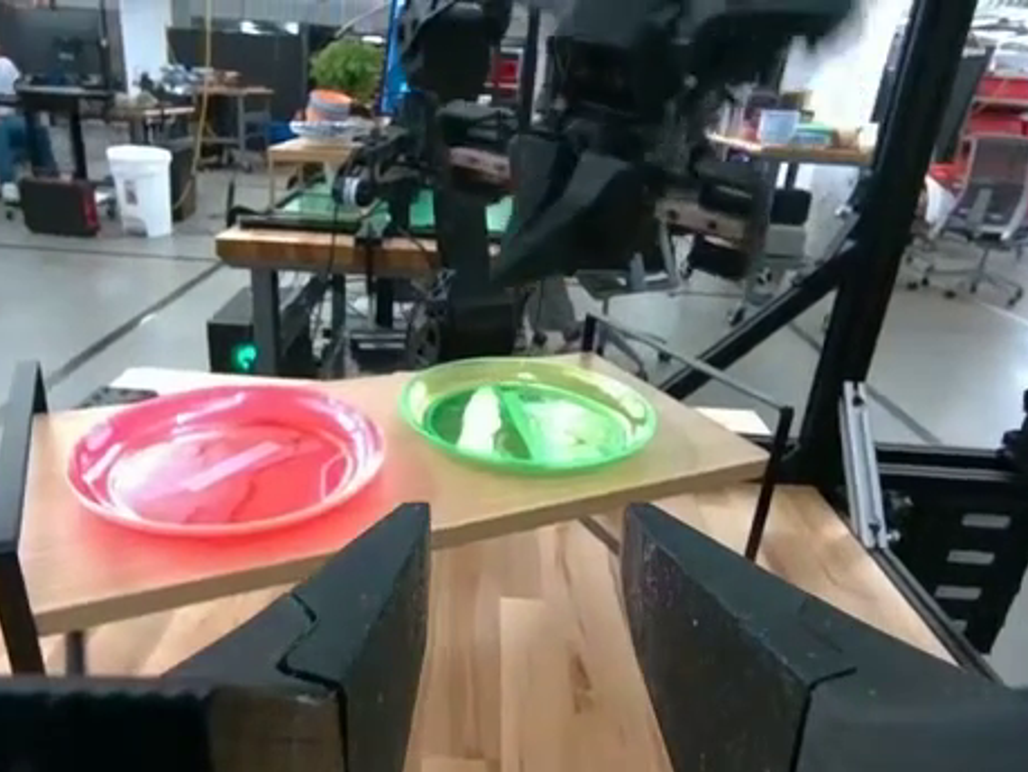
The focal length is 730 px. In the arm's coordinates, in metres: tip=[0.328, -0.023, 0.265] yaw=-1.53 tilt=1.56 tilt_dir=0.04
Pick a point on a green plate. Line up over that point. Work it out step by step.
Green plate: at (528, 416)
Where the gripper would land: below the picture
Gap right in the picture ≈ 0.033 m
Gap up in the picture ≈ 0.338 m
Picture right, in the arm's axes = (cos(yaw), sin(yaw)) = (cos(-1.53), sin(-1.53)) = (0.041, -0.999)
Picture up, in the arm's axes = (-sin(yaw), cos(yaw)) = (0.999, 0.041)
Move = gap right × picture right + gap up × picture up = 0.033 × (0.041, -0.999) + 0.338 × (0.999, 0.041) = (0.339, -0.019) m
Target = tip + move = (0.328, -0.023) + (0.339, -0.019) = (0.667, -0.042) m
Distance to move = √(0.339² + (-0.019)²) = 0.340 m
Lined up before the move (within 0.02 m)? 0.340 ≥ 0.02, so no
